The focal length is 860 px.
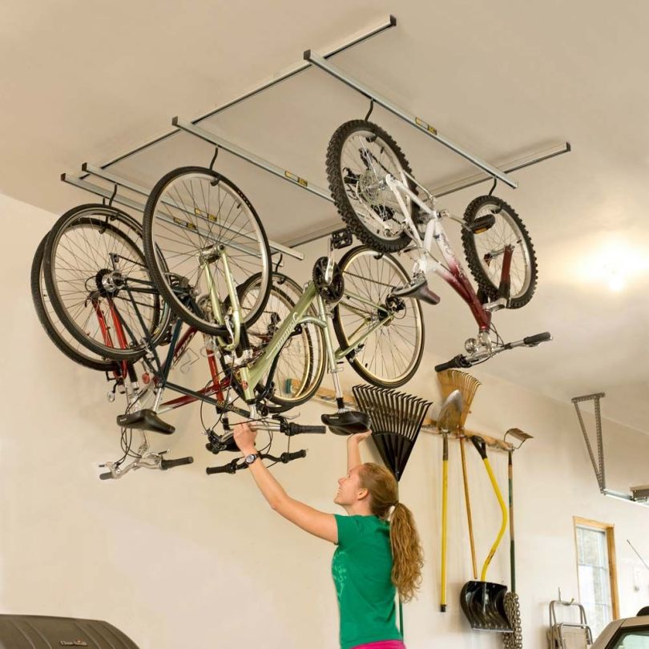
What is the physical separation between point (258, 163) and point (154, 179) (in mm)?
612

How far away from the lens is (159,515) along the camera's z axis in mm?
4387

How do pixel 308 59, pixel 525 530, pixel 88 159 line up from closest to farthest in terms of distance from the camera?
1. pixel 308 59
2. pixel 88 159
3. pixel 525 530

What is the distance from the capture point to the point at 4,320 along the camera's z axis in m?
4.03

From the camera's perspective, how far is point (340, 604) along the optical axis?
286 cm

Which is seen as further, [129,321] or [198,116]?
[129,321]

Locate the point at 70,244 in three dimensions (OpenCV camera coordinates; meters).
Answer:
(-1.31, -0.41, 4.42)

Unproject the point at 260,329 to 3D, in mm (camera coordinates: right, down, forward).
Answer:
(-376, 31, 5074)

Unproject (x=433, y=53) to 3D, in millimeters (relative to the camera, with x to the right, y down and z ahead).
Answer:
(415, -1037, 3285)

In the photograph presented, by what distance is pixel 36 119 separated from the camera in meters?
3.67

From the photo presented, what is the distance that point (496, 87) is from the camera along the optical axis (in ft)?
11.6

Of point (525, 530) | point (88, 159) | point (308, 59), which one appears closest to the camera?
point (308, 59)

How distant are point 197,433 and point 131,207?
1.28 metres

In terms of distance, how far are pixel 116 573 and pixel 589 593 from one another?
17.2 ft

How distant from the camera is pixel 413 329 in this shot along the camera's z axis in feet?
19.0

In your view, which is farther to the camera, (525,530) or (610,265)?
(525,530)

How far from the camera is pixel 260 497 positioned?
4.94 metres

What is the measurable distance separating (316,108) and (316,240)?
1324 millimetres

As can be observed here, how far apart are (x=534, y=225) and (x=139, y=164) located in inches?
85.3

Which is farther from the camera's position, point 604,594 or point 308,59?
point 604,594

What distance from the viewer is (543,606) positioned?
7070 mm

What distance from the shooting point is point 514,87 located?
352 cm

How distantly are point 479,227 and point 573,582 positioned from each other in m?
4.61
